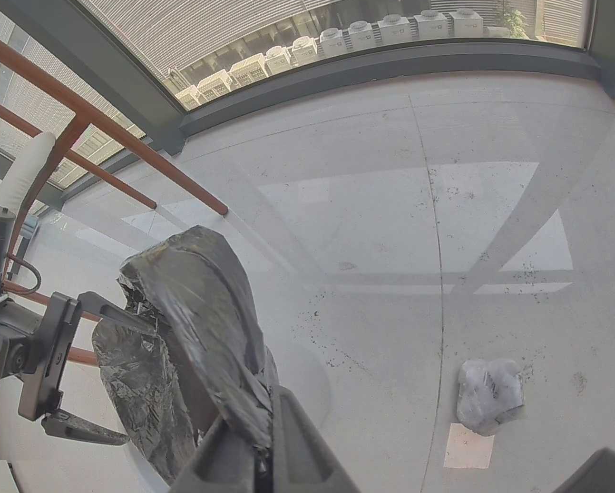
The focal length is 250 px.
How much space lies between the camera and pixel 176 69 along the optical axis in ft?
2.133

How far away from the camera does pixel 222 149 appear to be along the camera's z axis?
73.5 cm

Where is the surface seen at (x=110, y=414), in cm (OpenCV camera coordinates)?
(-54.8, 48.3, 46.8)

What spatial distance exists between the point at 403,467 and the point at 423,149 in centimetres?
58.0

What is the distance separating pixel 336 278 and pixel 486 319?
260mm

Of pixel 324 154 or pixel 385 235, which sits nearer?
pixel 385 235

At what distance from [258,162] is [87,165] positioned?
49.8 cm

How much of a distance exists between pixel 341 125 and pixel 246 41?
385 millimetres

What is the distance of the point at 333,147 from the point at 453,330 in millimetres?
459

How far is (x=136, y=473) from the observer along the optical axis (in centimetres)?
37.2

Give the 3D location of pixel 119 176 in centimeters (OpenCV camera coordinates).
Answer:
(-93.4, -37.6, 100.0)

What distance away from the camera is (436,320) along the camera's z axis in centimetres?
36.7

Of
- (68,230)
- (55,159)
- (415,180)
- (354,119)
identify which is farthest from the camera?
(68,230)

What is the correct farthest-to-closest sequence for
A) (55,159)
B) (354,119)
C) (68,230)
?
1. (68,230)
2. (354,119)
3. (55,159)

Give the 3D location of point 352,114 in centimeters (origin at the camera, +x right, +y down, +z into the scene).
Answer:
(12.5, -34.1, 60.7)

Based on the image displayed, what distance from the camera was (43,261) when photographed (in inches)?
43.17

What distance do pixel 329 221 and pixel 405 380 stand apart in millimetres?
319

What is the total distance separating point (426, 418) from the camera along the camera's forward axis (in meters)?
0.310

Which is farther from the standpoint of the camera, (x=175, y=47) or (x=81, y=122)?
(x=175, y=47)

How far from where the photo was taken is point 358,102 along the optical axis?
2.034ft

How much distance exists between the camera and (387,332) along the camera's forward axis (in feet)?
1.259

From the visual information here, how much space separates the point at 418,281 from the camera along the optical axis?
0.401 m

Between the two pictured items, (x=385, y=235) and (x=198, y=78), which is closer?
(x=385, y=235)
